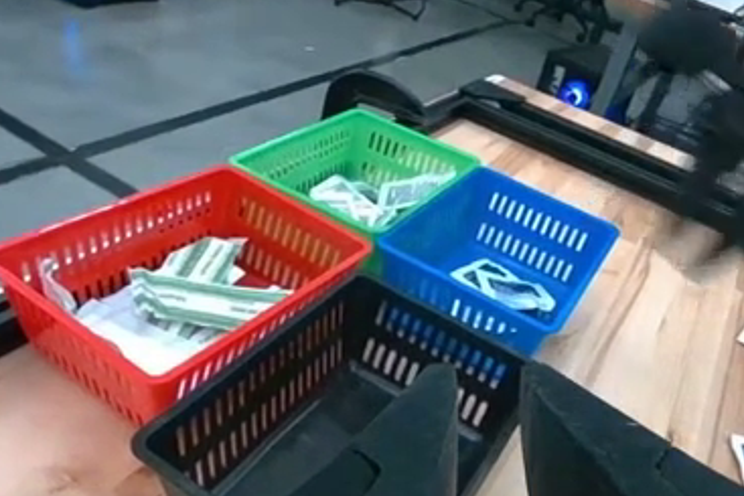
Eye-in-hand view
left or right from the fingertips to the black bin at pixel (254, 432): Left
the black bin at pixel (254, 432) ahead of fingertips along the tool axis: 16 cm
